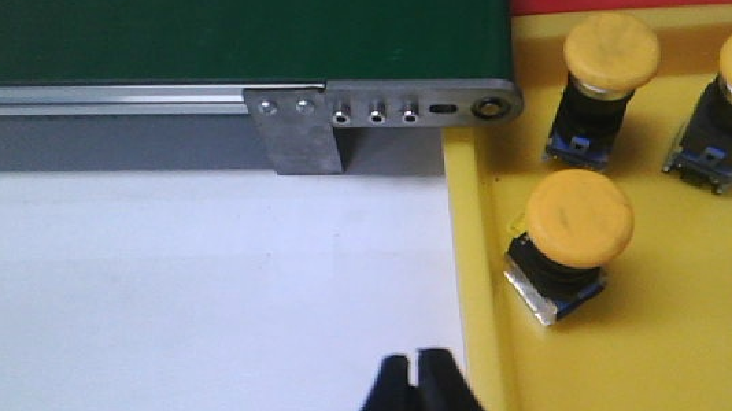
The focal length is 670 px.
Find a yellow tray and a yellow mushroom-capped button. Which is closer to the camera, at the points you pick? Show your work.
Yellow tray: pixel (684, 407), depth ≈ 28.1 cm
Yellow mushroom-capped button: pixel (577, 213), depth ≈ 23.7 cm
Depths: 23.7 < 28.1
Closer to the camera: yellow mushroom-capped button
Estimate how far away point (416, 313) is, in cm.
30.4
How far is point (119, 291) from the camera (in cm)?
31.2
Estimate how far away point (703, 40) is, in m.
0.337
